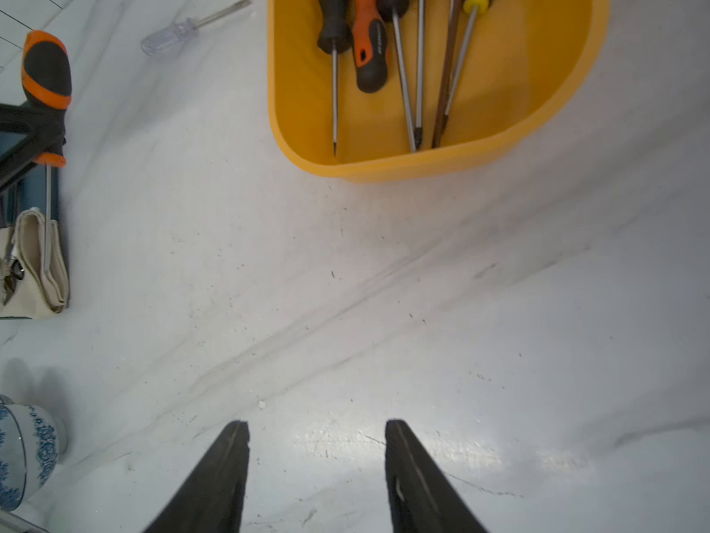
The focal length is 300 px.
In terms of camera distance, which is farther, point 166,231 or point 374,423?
point 166,231

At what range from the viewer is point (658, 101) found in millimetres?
181

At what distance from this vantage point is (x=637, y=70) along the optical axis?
18.4 centimetres

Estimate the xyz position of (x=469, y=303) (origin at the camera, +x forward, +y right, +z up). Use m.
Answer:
(0.206, 0.073, -0.023)

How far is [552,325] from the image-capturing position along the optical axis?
0.192 metres

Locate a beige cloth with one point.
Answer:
(17, 268)

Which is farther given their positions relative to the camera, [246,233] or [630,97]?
[246,233]

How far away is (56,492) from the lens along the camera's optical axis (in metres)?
0.360

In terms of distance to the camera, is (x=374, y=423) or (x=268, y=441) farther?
(x=268, y=441)

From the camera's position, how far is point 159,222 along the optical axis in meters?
0.307

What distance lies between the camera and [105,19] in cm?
35.0

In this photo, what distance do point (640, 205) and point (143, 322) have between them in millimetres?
425

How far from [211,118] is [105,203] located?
0.631ft

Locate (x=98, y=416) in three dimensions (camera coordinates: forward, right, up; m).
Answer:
(0.335, -0.324, -0.176)

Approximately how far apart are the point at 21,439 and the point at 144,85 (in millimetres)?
417

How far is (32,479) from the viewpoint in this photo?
0.304 meters

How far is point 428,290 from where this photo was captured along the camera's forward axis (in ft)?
0.704

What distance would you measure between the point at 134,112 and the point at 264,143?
20.6cm
